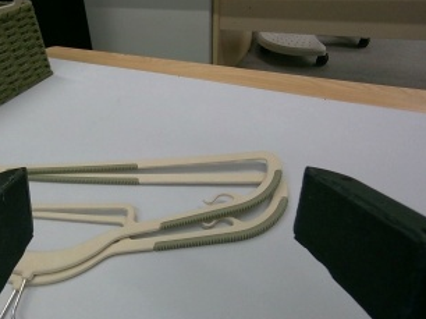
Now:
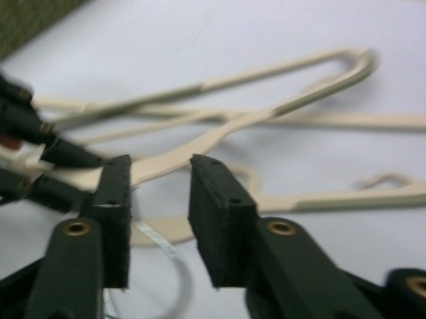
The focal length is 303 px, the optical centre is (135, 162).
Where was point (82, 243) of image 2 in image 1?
on the gripper
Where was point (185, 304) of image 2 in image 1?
out of view
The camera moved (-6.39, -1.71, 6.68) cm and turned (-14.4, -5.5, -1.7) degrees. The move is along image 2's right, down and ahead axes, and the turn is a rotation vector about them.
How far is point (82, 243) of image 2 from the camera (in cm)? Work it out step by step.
In image 1: it moves with the camera, so can't triangulate
Depth ≈ 6.5 cm
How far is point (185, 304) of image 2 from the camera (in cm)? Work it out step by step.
In image 1: out of view, so can't triangulate
Depth ≈ 16.1 cm
